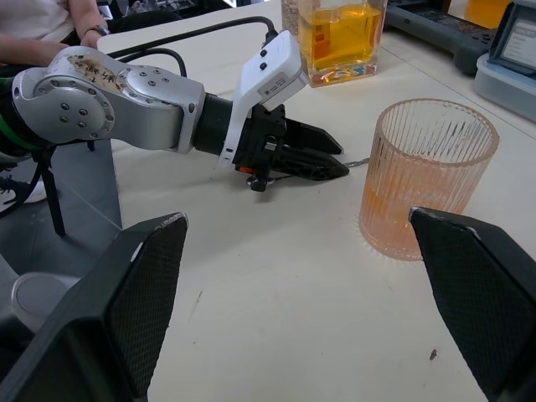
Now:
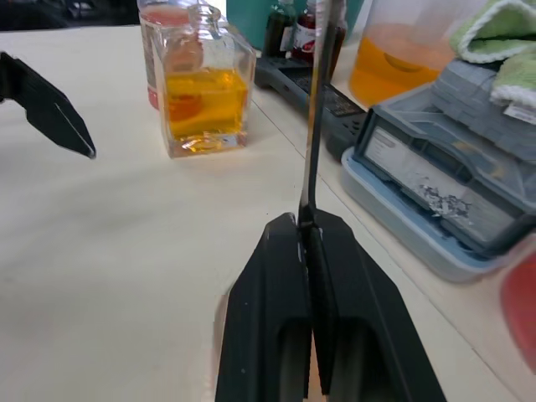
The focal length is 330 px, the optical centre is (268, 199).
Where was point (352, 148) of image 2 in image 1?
[486, 54]
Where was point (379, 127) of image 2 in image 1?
[520, 20]
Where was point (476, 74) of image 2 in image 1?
out of view
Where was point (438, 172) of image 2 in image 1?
out of view
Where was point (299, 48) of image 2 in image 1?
out of view
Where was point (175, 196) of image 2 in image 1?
[323, 112]
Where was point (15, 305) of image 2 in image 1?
[225, 181]
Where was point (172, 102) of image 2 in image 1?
[317, 33]
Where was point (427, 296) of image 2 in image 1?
out of view
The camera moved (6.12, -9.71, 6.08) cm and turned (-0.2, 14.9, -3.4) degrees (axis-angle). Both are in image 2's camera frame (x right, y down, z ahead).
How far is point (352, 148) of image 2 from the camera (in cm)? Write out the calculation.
In image 1: (486, 54)
Lens distortion: small
With the camera's turn undone = (486, 54) rotated by (0.2, -14.9, 3.4) degrees = (386, 80)
Shift in y = 80 - 148 = -68 px
Pixels from centre = 80 - 199 = -119 px
Depth = (focal length × move down - pixels from centre × move ahead) / shift = (330 × (-9.71) - (-119) × 6.08) / (-68) = (-3204.3 - (-723.52)) / (-68) = -2480.78 / (-68) = 36.5 cm
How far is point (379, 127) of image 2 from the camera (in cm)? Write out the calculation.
In image 1: (520, 20)
Lens distortion: small
With the camera's turn undone = (520, 20) rotated by (0.2, -14.9, 3.4) degrees = (413, 55)
Shift in y = 55 - 127 = -72 px
Pixels from centre = 55 - 199 = -144 px
Depth = (focal length × move down - pixels from centre × move ahead) / shift = (330 × (-9.71) - (-144) × 6.08) / (-72) = (-3204.3 - (-875.52)) / (-72) = -2328.78 / (-72) = 32.3 cm
